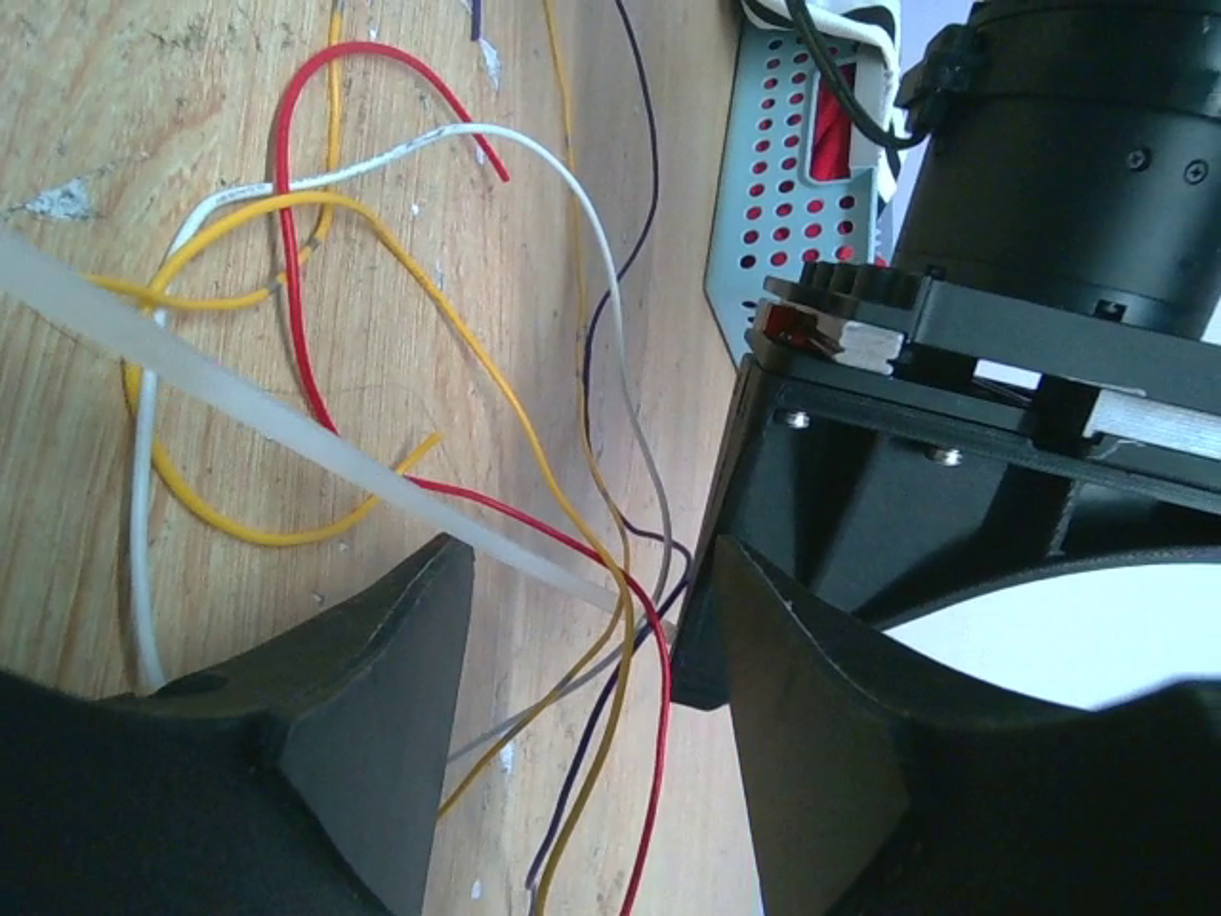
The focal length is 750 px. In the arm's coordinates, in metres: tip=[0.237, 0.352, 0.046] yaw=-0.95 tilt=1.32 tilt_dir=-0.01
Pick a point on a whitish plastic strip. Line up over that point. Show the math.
Whitish plastic strip: at (35, 277)
Where the gripper would land: (400, 545)
Offset right in the image ≈ -0.078 m
Offset up in the image ≈ 0.040 m
Image right, in the arm's axes = (cos(yaw), sin(yaw)) = (cos(-0.95), sin(-0.95)) = (0.582, -0.813)
Image up, in the arm's axes = (-sin(yaw), cos(yaw)) = (0.813, 0.582)
Move = offset right × image right + offset up × image up = -0.078 × (0.582, -0.813) + 0.040 × (0.813, 0.582) = (-0.013, 0.087) m
Goal = tip + move = (0.237, 0.352) + (-0.013, 0.087) = (0.224, 0.439) m
Length of the move = √((-0.013)² + 0.087²) = 0.088 m
Lined up already (within 0.02 m)? 0.088 ≥ 0.02, so no
